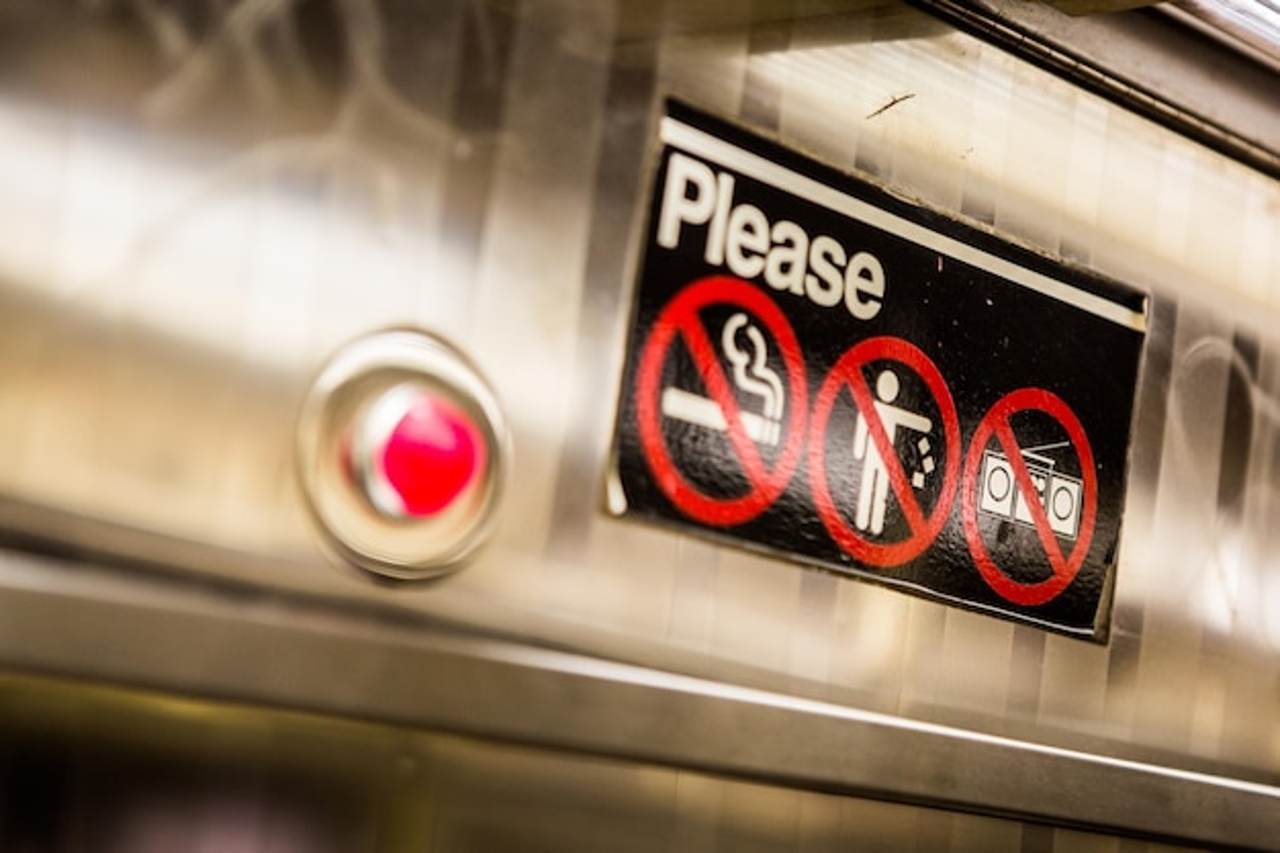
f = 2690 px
Need depth of the white lettering on sign at pixel (765, 242) from the camera.
about 0.698 metres
How long does the red prohibition circle at pixel (722, 397) measure from end to end?
about 0.063 metres
How long is it, the person icon on sign at pixel (872, 453)?
about 0.042 metres
teleop here, will the round button housing at pixel (401, 455) fit between the pads at 0.11 metres open?
yes
